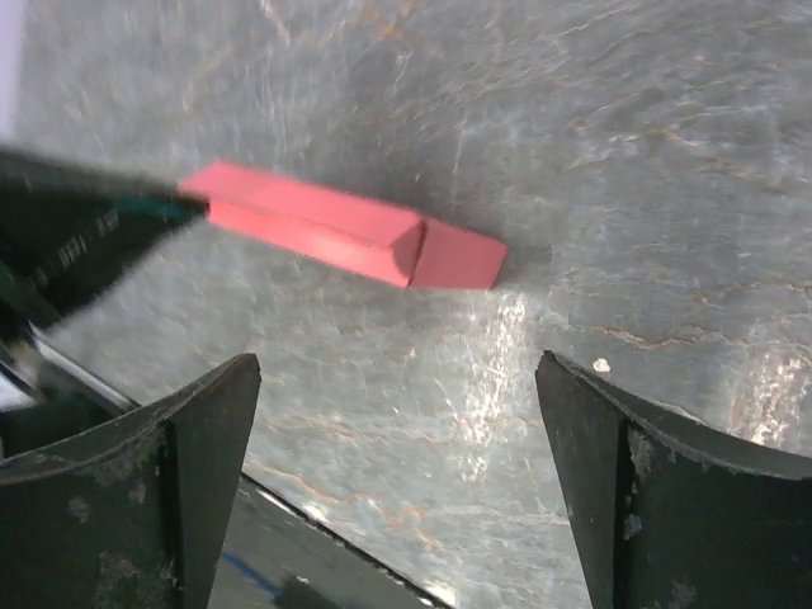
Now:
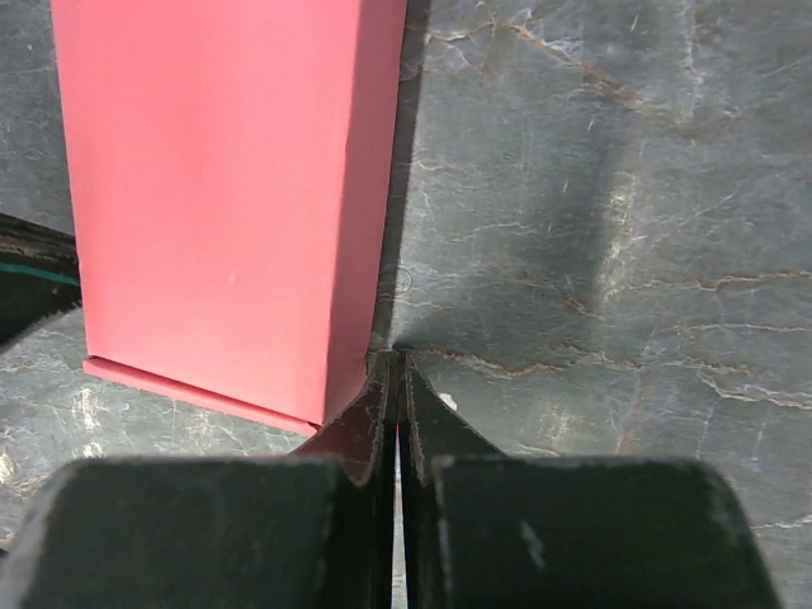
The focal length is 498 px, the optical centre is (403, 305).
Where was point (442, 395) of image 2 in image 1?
[600, 361]
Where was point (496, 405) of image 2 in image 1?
[639, 368]
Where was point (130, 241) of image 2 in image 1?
hidden
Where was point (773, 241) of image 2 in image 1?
out of view
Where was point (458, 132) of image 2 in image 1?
[628, 189]
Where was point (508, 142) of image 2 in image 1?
[659, 195]
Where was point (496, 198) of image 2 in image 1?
[649, 228]
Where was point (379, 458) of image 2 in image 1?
on the gripper
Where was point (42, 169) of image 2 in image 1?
hidden
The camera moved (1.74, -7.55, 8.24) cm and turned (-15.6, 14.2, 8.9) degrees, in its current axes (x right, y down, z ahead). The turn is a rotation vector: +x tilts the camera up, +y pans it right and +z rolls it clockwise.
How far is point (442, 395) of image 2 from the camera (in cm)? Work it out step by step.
Same point in image 1: (600, 361)
Lens distortion: small
With the camera's turn undone = (600, 361) rotated by (15.6, -14.2, -8.9) degrees = (465, 205)
Disparity in y = 205 − 395 = -190 px
Pixels from centre = 205 − 305 = -100 px
Depth = (focal length × move down − pixels from centre × move ahead) ÷ disparity = (498 × (-7.55) − (-100) × 8.24) ÷ (-190) = (-3759.9 − (-824)) ÷ (-190) = -2935.9 ÷ (-190) = 15.5 cm
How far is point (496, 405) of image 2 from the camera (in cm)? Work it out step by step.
Same point in image 1: (639, 368)
Lens distortion: small
With the camera's turn undone = (639, 368) rotated by (15.6, -14.2, -8.9) degrees = (499, 206)
Disparity in y = 206 − 405 = -199 px
Pixels from centre = 206 − 305 = -99 px
Depth = (focal length × move down − pixels from centre × move ahead) ÷ disparity = (498 × (-7.55) − (-99) × 8.24) ÷ (-199) = (-3759.9 − (-815.76)) ÷ (-199) = -2944.14 ÷ (-199) = 14.8 cm
